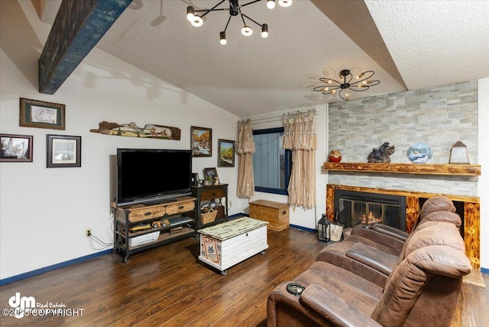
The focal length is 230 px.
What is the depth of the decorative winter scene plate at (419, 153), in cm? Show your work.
Edge pixels: (406, 153), (432, 153)
Physical size ≈ 36.1 cm
Size in pixels = 432 - 406 = 26 px
Depth = focal length · physical size / size in pixels = 230 · 36.1 / 26 = 319.3 cm
